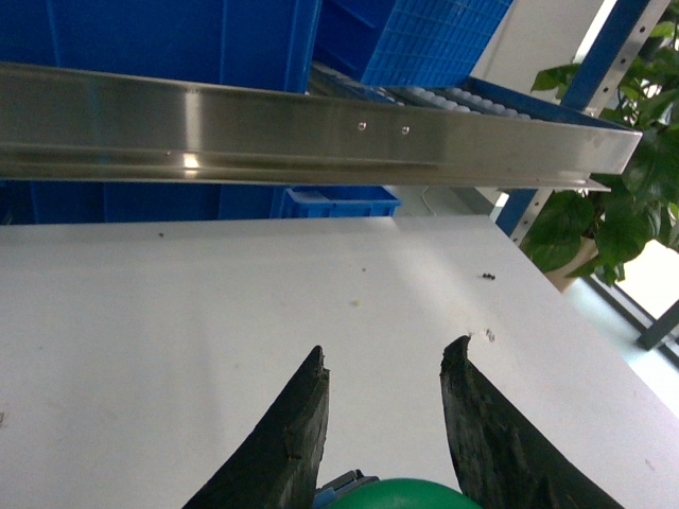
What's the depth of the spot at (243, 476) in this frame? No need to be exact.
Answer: approx. 6 cm
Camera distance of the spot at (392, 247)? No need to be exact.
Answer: approx. 58 cm
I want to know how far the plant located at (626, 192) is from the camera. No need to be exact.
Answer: approx. 130 cm
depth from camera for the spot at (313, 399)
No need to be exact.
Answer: approx. 8 cm
